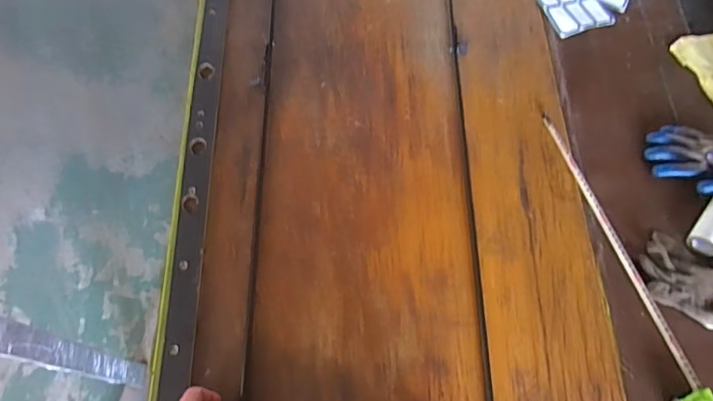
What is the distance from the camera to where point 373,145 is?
2.645ft

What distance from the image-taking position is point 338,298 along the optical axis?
706 millimetres

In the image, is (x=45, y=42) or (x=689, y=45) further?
(x=45, y=42)

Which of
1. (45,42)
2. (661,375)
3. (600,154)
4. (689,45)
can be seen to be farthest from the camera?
(45,42)

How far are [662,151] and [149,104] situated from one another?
1.496 m

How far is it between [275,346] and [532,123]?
0.553 m

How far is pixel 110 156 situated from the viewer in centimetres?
159.8

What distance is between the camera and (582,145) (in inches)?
32.28

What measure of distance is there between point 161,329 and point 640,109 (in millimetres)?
855

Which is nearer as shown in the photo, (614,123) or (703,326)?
(703,326)

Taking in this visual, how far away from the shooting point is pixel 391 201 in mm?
767

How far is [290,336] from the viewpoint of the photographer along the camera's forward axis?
67.9 cm

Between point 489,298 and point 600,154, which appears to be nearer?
point 489,298

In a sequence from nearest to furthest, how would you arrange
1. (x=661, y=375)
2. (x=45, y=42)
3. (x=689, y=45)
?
(x=661, y=375)
(x=689, y=45)
(x=45, y=42)

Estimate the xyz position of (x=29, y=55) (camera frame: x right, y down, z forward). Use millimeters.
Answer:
(-1173, -519, 1708)

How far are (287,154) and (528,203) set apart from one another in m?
0.391

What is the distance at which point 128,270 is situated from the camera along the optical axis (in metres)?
1.441

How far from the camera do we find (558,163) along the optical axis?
2.639 feet

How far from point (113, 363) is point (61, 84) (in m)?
1.050

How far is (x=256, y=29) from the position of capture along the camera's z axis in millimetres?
882

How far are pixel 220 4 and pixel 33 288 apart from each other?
1089 millimetres

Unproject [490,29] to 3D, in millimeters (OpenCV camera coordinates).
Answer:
(247, -317, 911)

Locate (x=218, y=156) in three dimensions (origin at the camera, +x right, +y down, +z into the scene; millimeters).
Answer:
(-222, -70, 772)
